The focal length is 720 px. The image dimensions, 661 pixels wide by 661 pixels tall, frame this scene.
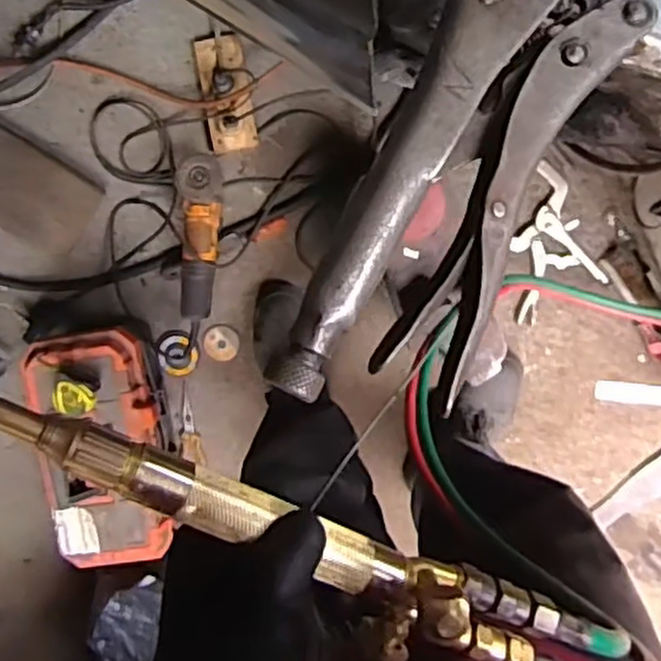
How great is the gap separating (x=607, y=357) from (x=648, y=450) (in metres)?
0.178

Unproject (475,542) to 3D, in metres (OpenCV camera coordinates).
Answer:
(0.141, 0.208, 0.787)

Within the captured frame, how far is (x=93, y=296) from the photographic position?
123.5cm

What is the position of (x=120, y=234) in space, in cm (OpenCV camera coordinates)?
(-38.8, -17.8, 127.7)

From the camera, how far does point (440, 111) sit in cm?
22.3

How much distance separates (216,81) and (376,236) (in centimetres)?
105.1

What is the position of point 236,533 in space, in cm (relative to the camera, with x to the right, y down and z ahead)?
(-4.6, 9.3, 35.0)

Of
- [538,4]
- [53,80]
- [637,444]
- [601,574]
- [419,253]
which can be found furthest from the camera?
[637,444]

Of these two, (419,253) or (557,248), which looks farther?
(557,248)

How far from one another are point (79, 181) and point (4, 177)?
0.458ft

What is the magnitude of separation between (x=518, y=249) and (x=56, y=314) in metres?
0.829

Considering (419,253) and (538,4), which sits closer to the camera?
(538,4)

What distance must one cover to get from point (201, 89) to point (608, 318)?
32.19 inches

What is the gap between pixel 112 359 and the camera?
112.2cm

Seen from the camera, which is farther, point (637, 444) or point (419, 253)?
point (637, 444)

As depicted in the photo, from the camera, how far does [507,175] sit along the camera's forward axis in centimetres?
22.3

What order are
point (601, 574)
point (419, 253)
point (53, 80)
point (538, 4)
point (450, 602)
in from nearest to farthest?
point (538, 4), point (450, 602), point (601, 574), point (419, 253), point (53, 80)

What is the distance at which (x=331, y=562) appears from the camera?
36.5 cm

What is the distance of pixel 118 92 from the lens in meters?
1.217

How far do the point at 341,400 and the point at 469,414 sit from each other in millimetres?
216

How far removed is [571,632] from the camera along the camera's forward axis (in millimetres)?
419

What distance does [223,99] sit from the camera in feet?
3.872

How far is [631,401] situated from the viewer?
4.473 feet
